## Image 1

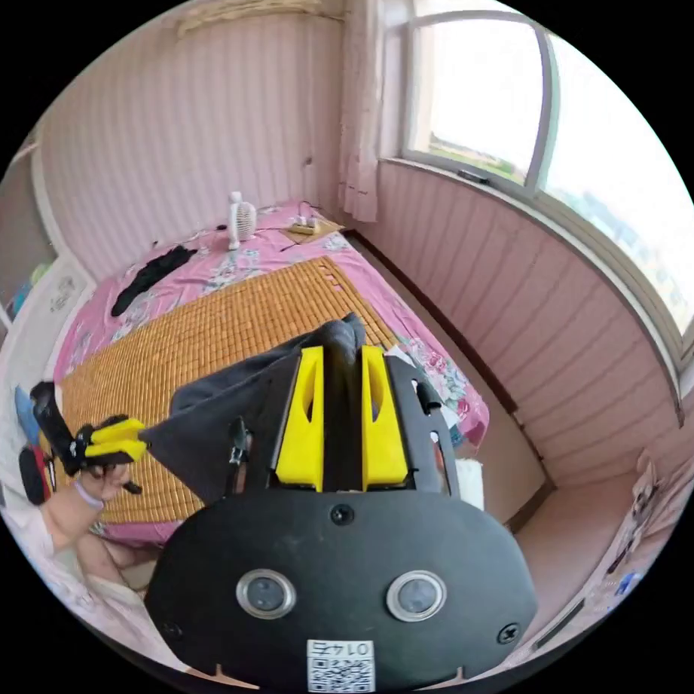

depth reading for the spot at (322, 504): 4.5 centimetres
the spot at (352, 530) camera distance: 4.0 centimetres
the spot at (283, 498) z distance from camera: 4.6 centimetres
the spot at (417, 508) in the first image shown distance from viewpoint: 4.4 centimetres
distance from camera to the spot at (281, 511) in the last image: 4.3 centimetres
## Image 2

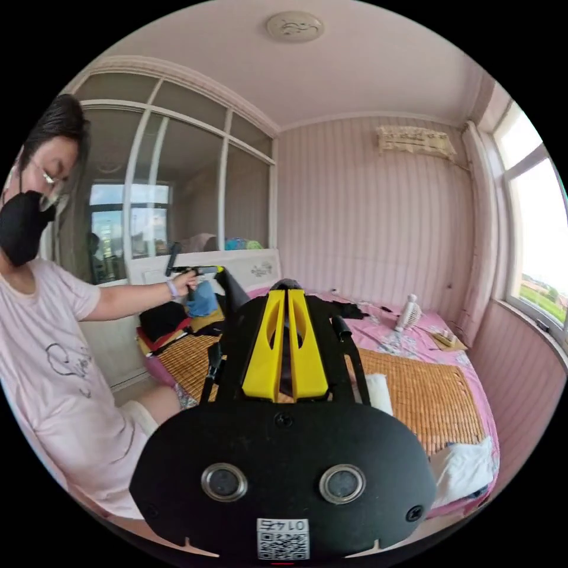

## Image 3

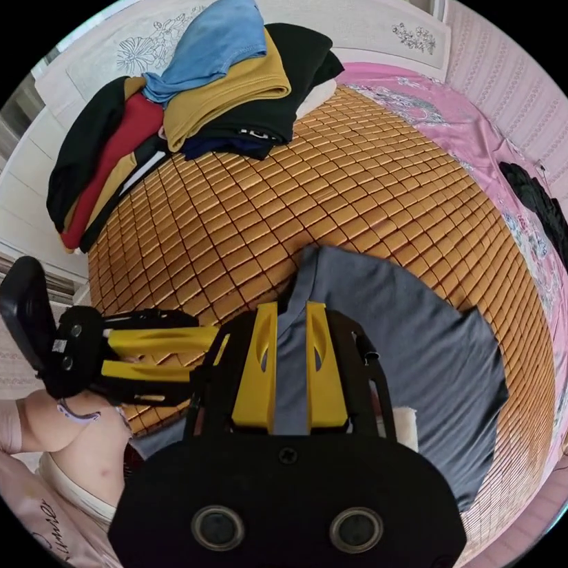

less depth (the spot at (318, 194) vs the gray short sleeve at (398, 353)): the gray short sleeve at (398, 353)
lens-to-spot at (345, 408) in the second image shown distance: 4.5 centimetres
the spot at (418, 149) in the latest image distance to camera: 30.2 centimetres
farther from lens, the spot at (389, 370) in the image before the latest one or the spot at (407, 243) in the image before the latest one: the spot at (407, 243) in the image before the latest one
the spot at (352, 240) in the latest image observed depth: 24.2 centimetres
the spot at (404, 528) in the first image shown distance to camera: 3.9 centimetres
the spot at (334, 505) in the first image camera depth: 4.5 centimetres
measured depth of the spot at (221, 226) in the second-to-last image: 168.2 centimetres
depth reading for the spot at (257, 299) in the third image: 22.6 centimetres
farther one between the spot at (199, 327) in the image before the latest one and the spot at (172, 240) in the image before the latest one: the spot at (172, 240) in the image before the latest one
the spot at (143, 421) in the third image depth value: 18.7 centimetres
